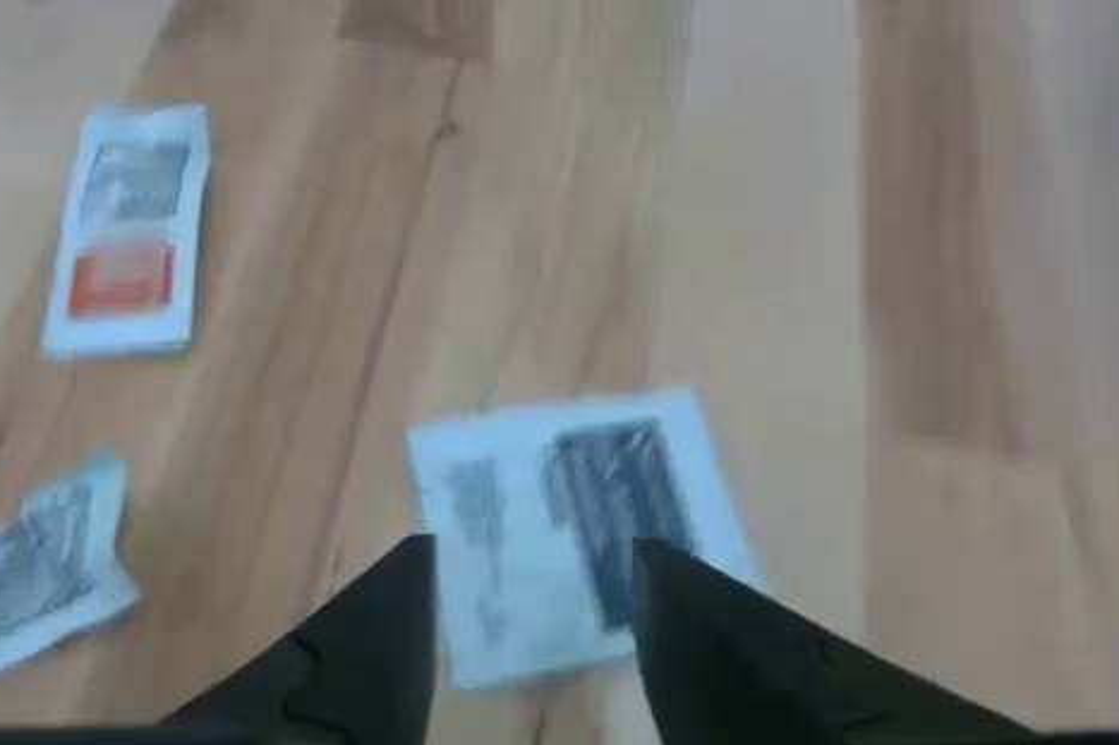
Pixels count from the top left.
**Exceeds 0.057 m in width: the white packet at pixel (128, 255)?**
No.

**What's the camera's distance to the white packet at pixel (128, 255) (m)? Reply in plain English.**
Its depth is about 0.165 m.

